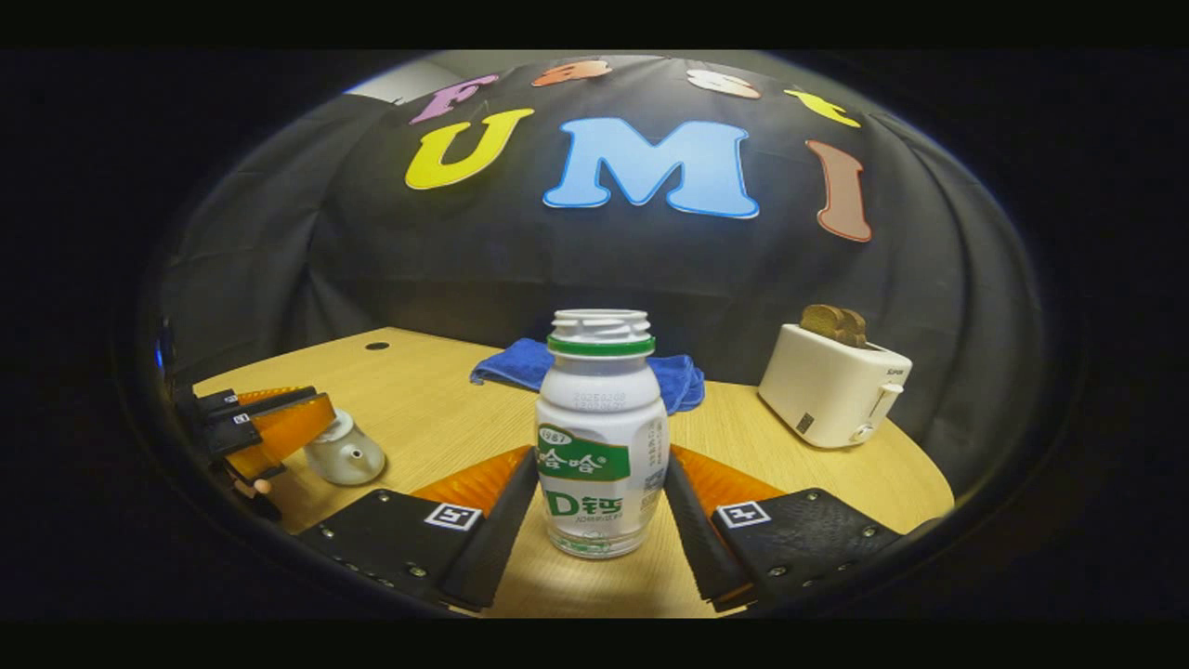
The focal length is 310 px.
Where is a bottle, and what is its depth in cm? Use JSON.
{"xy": [600, 405], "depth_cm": 11.0}
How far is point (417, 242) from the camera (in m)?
0.539
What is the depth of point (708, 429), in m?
0.339
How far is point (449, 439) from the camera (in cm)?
27.3
